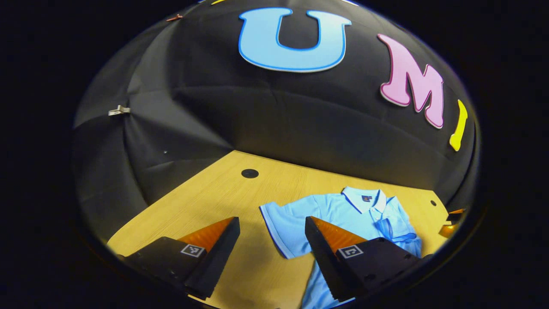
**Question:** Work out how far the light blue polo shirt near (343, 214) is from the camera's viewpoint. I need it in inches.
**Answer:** 11.3 inches

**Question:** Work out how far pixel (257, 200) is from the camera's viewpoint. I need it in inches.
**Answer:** 12.1 inches

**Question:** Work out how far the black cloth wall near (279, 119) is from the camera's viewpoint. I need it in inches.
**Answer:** 15.3 inches

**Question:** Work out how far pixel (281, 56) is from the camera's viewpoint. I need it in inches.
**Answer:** 10.2 inches

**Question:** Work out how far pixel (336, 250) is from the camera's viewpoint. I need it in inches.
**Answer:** 2.8 inches

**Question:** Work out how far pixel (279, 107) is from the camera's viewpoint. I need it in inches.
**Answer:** 14.3 inches

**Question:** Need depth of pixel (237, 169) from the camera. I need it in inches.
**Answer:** 16.2 inches

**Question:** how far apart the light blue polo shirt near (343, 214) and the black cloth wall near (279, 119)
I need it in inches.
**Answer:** 13.6 inches

